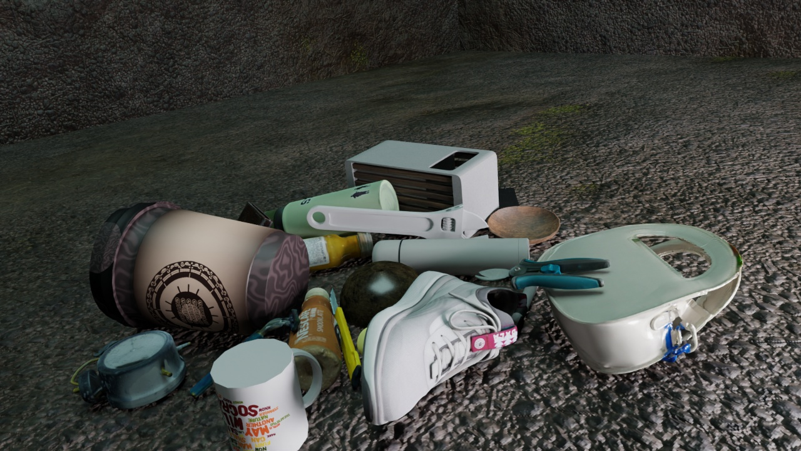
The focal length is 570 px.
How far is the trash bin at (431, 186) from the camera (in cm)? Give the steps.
Opposite edges: (345, 170), (498, 187)
Actual span across the view ≈ 26.0 cm
Apparent span = √((498 - 345)² + (187 - 170)²) = 154 px
Depth = focal length × actual span / apparent span = 570 × 26.0 / 154 = 96.2 cm
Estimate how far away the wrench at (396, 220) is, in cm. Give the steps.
Opposite edges: (307, 221), (485, 221)
Actual span across the view ≈ 26.8 cm
Apparent span = 485 - 307 = 178 px
Depth = focal length × actual span / apparent span = 570 × 26.8 / 178 = 85.8 cm
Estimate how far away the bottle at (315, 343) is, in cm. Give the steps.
Opposite edges: (307, 291), (326, 389)
Actual span across the view ≈ 11.7 cm
Apparent span = √((326 - 307)² + (389 - 291)²) = 100 px
Depth = focal length × actual span / apparent span = 570 × 11.7 / 100 = 66.7 cm
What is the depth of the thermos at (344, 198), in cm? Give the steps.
Opposite edges: (274, 226), (397, 196)
Actual span across the view ≈ 20.8 cm
Apparent span = √((397 - 274)² + (226 - 196)²) = 127 px
Depth = focal length × actual span / apparent span = 570 × 20.8 / 127 = 93.4 cm
